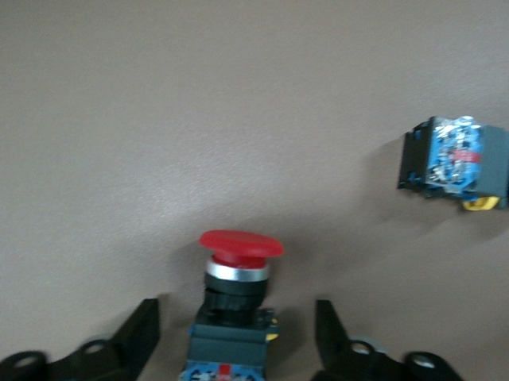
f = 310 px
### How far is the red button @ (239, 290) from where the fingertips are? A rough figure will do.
4 cm

